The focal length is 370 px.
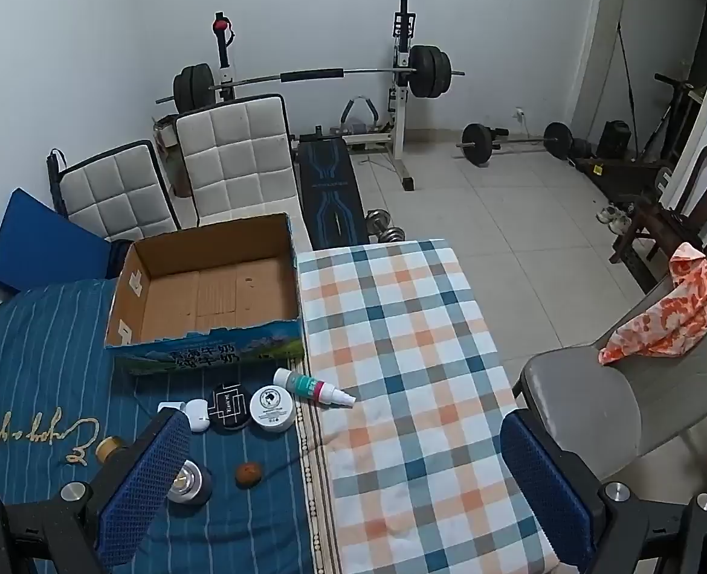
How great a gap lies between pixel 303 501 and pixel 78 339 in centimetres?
57.0

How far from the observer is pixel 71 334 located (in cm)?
63.0

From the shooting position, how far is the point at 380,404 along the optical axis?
57.0 cm

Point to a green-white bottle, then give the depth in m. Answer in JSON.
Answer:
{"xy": [315, 387], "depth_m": 0.567}

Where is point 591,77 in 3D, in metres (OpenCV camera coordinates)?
(1.857, -1.653, 2.117)

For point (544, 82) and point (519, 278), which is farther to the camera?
point (544, 82)

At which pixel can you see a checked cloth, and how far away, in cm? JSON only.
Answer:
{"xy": [409, 376], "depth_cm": 60.2}

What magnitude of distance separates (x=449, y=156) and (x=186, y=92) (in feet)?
5.766

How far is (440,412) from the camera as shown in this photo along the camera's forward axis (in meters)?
0.559

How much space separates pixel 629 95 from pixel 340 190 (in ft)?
8.910

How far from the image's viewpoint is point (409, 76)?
6.058ft

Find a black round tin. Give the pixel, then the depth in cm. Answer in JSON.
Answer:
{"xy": [231, 407], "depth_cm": 54.5}

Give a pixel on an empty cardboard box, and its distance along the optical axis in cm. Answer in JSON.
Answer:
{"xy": [208, 287], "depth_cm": 72.2}

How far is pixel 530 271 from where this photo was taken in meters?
1.766

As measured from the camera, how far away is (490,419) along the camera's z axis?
0.550 m

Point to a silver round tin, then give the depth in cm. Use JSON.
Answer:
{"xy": [188, 482], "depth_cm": 44.5}

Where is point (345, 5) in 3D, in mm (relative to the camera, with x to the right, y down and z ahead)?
(-36, -1629, 1696)

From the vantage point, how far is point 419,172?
230.3cm

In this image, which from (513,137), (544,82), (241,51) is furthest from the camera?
(513,137)

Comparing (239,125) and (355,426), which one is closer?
(355,426)

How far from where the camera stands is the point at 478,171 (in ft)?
7.675

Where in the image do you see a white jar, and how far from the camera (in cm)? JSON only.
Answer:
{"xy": [271, 407], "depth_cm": 53.6}

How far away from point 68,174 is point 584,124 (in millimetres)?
3406
